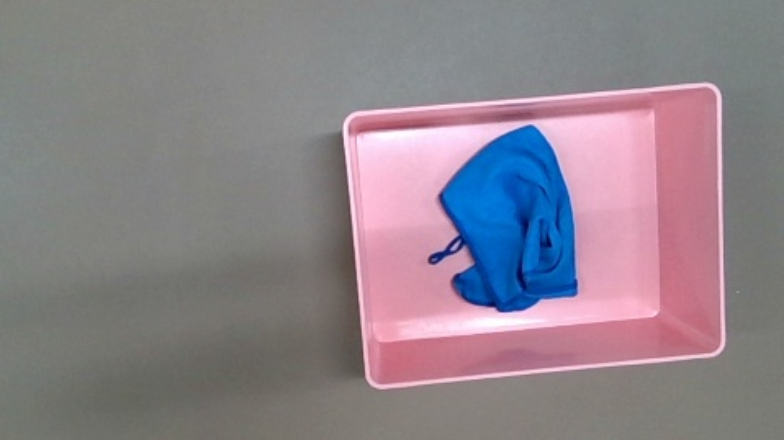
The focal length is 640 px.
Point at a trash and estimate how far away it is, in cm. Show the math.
Pixel: (511, 236)
Edge pixels: (478, 151), (523, 308)
Apparent span = sqrt((523 - 478)^2 + (308 - 151)^2) = 163 px
Physical span ≈ 16.3 cm
Distance from the camera = focal length * physical span / apparent span = 640 * 16.3 / 163 = 64.0 cm
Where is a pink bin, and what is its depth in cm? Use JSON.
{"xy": [527, 362], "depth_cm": 58.7}
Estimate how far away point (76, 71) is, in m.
0.615
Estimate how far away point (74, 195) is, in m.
0.630
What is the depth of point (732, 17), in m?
0.621
